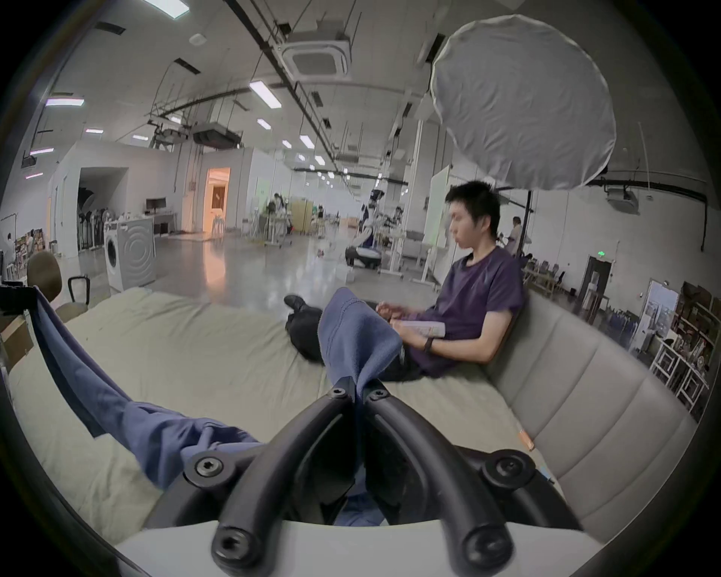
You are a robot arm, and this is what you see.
Input: Depth check: which is nearer the camera, pixel x=274, y=165 or pixel x=231, y=249?
Output: Pixel x=231, y=249
Input: Depth check: which is nearer the camera, pixel x=285, y=188 or pixel x=455, y=319?
Output: Pixel x=455, y=319
Input: Depth check: which is nearer the camera, pixel x=402, y=390 or pixel x=301, y=418?
Output: Pixel x=301, y=418
Input: Please report the distance between the lens and pixel x=382, y=447. I need it in m.
Output: Approximately 0.069m
